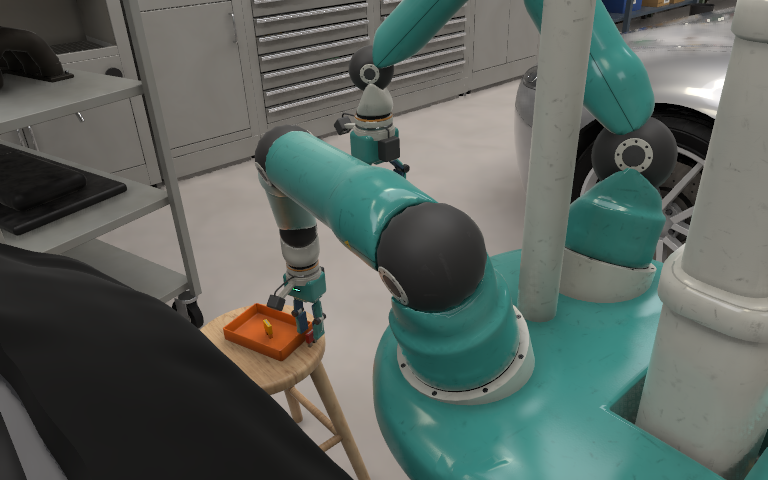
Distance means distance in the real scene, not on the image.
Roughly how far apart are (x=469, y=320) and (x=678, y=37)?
1.964 m

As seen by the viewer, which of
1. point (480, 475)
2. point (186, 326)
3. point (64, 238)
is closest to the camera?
point (480, 475)

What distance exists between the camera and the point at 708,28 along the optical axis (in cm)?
208.8

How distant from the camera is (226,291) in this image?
225.8cm

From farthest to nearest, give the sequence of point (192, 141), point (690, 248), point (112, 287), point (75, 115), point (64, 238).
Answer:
point (192, 141)
point (75, 115)
point (64, 238)
point (112, 287)
point (690, 248)

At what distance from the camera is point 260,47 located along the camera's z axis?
128.57 inches

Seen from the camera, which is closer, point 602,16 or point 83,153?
point 602,16

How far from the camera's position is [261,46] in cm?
326.8

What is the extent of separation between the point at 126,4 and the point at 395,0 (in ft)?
8.192

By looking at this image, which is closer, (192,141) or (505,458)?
(505,458)

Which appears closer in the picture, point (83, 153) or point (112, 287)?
point (112, 287)

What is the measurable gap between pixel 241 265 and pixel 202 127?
3.700 ft

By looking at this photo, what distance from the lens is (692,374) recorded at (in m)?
0.553

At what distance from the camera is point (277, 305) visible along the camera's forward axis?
108.6 cm

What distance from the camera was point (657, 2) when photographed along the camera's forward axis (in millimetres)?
6362

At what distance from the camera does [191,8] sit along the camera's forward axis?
2948mm

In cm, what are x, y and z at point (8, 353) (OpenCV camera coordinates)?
(-32.9, 10.0, 52.0)

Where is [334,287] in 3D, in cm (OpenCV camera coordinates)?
(-18.8, 18.1, 225.6)

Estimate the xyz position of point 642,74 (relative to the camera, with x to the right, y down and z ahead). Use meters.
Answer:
(0.338, -0.217, 0.776)

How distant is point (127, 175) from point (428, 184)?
1.537m

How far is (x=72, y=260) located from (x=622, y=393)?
0.795 metres

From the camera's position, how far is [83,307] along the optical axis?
0.673 m

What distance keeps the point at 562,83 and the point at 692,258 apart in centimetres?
21.9
